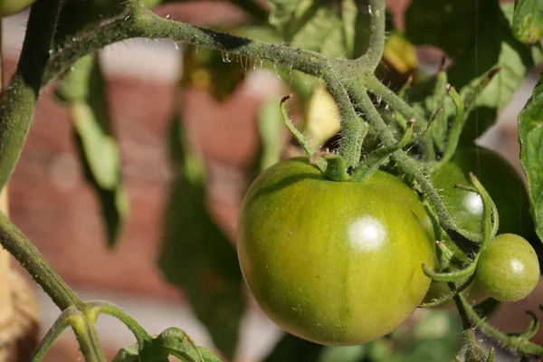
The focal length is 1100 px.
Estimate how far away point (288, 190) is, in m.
0.325
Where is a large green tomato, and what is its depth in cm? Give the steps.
Location: (333, 252)
Endpoints: (241, 216), (427, 289)
Span in pixels = √((427 − 241)² + (289 − 216)²) = 200 px
Actual span ≈ 5.8 cm
Depth = focal length × actual span / span in pixels = 1100 × 5.8 / 200 = 31.9 cm
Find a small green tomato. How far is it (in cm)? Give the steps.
Location: (508, 268)
Endpoints: (505, 300), (510, 233)
Span in pixels = √((510 − 505)² + (300 − 233)²) = 67 px
Actual span ≈ 1.9 cm
Depth = focal length × actual span / span in pixels = 1100 × 1.9 / 67 = 31.2 cm
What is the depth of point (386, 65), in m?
0.452
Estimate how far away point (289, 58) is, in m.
0.333
